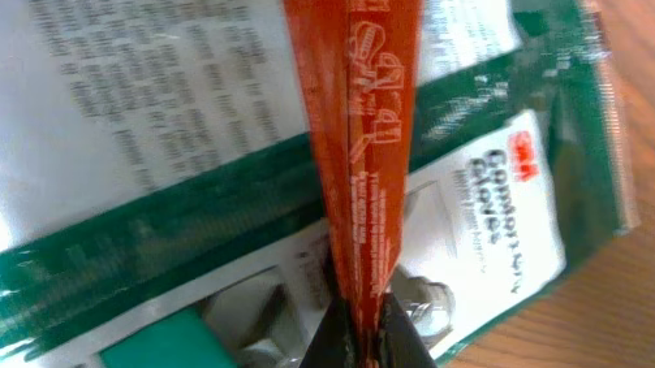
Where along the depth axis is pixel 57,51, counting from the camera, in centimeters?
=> Approximately 8.1 centimeters.
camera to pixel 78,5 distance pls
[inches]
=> Somewhere near 3.3 inches.
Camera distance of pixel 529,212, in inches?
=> Its depth is about 5.3 inches.
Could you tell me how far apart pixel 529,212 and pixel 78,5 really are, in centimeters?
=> About 13.1 centimeters, straight-line.
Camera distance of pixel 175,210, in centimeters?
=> Close to 9.2 centimeters.
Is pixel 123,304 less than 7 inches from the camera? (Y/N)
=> Y
